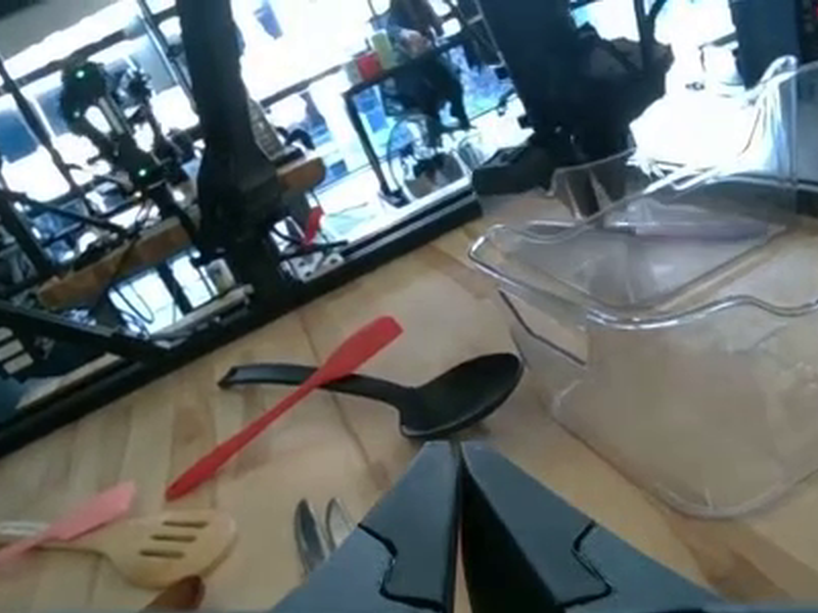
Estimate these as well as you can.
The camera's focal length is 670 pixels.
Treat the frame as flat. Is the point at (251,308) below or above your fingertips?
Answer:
above
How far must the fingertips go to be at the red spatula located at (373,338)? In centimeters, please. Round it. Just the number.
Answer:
37
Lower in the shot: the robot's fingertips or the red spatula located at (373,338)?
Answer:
the robot's fingertips
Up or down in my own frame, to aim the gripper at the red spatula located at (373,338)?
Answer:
down
